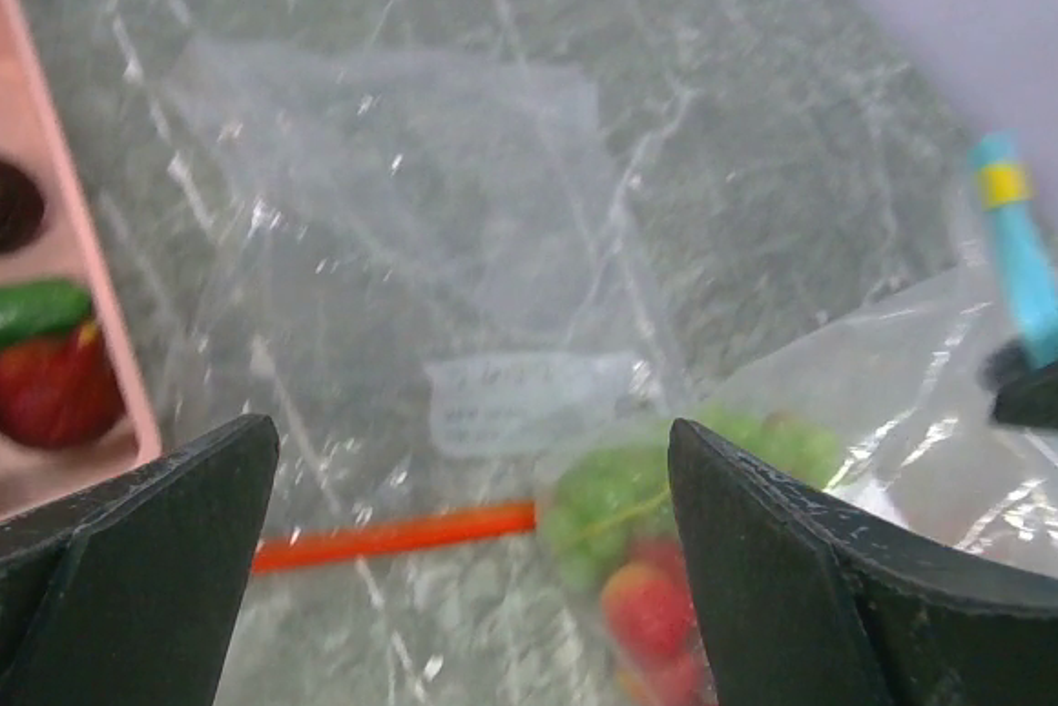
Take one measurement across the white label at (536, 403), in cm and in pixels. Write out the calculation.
Actual size ≈ 5.4 cm
Opposite edges: (534, 352), (538, 449)
Size in the image = √((538 − 534)² + (449 − 352)²) = 97 px
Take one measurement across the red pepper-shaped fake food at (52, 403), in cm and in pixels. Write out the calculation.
Actual size ≈ 4.6 cm
Opposite edges: (30, 339), (67, 448)
Size in the image = √((67 − 30)² + (448 − 339)²) = 115 px
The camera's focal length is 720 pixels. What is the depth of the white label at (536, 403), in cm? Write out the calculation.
Depth = focal length × actual size ÷ size in the image = 720 × 5.4 ÷ 97 = 40.1 cm
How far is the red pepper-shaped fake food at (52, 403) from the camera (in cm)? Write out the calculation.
Depth = focal length × actual size ÷ size in the image = 720 × 4.6 ÷ 115 = 28.8 cm
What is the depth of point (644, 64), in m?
0.521
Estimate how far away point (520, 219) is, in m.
0.426
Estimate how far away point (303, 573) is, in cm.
30.8
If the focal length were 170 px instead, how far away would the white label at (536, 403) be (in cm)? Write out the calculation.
Depth = focal length × actual size ÷ size in the image = 170 × 5.4 ÷ 97 = 9.5 cm
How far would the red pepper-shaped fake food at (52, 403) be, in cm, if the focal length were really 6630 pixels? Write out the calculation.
Depth = focal length × actual size ÷ size in the image = 6630 × 4.6 ÷ 115 = 265.2 cm
